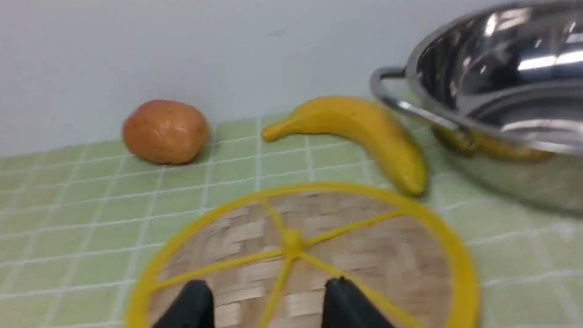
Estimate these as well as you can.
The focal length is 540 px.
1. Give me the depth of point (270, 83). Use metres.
About 0.569 metres.
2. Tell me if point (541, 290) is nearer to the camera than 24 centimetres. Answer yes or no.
No.
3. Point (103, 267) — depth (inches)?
About 15.7 inches.
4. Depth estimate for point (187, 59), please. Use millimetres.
About 544 millimetres.
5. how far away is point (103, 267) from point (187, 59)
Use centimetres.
About 23.6 centimetres.
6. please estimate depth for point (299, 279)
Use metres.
About 0.333 metres.
